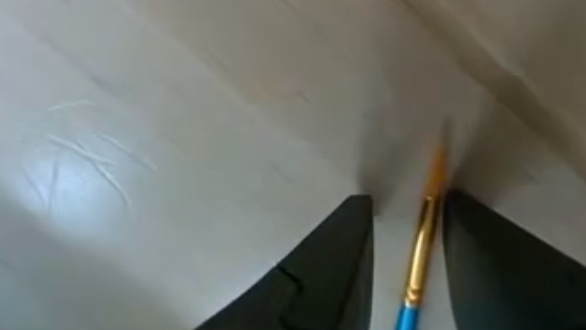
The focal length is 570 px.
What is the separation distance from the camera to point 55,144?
116mm

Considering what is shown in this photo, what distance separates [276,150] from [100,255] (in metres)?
0.049

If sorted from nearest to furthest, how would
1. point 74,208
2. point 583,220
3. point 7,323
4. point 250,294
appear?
point 250,294, point 583,220, point 74,208, point 7,323

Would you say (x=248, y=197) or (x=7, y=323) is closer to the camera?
(x=248, y=197)

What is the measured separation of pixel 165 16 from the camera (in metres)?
0.097

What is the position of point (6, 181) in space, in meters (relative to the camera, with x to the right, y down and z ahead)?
(-0.058, 0.003, 0.124)

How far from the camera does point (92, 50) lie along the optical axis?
10.4 centimetres

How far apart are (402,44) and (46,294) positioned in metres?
0.100

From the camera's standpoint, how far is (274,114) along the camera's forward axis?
0.336 feet

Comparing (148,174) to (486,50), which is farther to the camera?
(148,174)

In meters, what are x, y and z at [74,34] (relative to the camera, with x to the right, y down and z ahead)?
(-0.038, -0.023, 0.103)

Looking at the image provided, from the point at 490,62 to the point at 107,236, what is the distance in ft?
0.281

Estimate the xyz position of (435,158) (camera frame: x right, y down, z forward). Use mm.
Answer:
(26, -1, 100)

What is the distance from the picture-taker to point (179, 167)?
0.113 metres

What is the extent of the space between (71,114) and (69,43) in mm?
15

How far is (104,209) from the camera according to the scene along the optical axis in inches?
4.82

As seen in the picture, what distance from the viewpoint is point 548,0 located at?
0.082 m

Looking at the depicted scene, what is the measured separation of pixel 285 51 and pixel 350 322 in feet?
0.155

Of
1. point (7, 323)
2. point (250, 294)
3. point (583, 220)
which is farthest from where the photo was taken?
point (7, 323)

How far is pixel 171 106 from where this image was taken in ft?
0.348

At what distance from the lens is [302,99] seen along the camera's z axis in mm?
100
